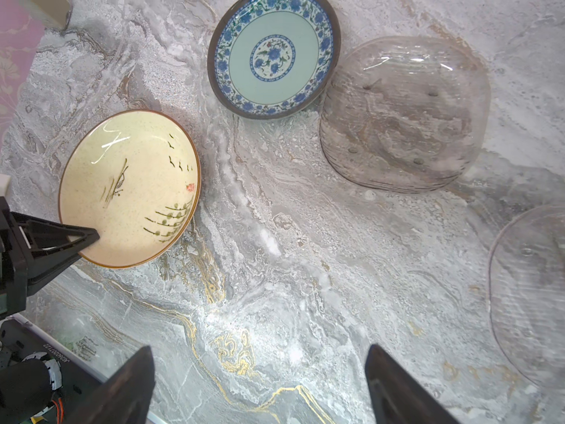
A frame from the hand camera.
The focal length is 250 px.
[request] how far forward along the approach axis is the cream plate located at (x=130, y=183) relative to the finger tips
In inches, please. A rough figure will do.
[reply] 10
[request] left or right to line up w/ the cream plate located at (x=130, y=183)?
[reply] left
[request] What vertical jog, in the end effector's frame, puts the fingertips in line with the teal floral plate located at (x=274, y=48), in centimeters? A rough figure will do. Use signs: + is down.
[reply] -12
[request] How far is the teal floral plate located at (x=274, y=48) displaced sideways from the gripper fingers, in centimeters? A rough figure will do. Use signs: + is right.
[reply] 2
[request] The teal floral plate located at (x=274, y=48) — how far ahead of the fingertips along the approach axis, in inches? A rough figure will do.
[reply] 11
